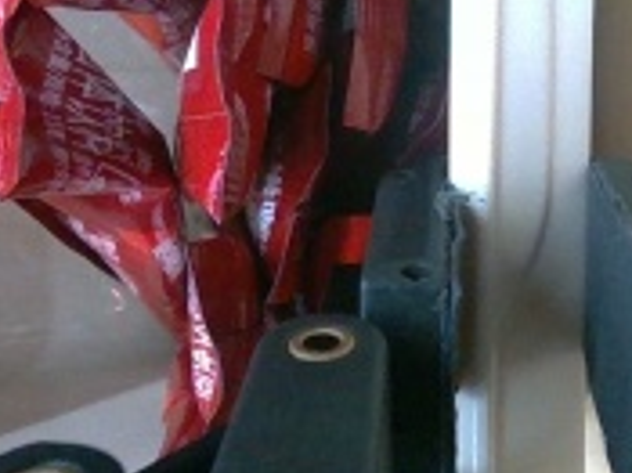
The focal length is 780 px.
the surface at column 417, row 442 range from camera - 3 inches
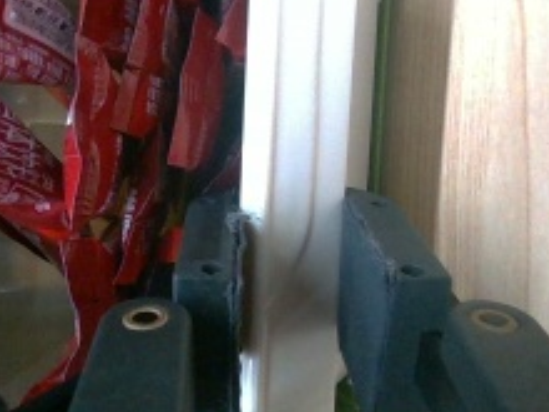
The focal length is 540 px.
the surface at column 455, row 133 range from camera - 5 inches
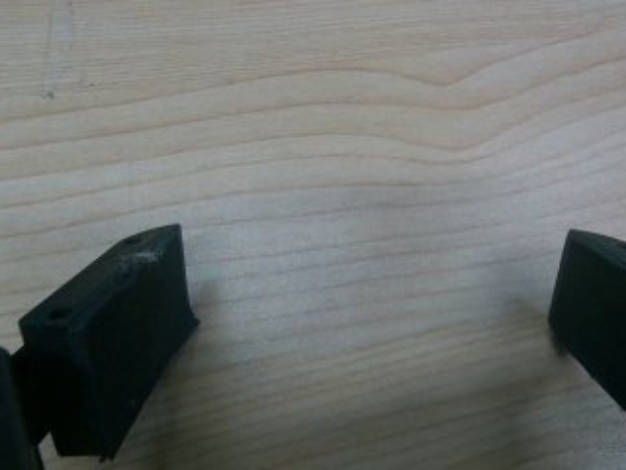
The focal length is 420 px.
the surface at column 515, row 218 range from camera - 4 inches
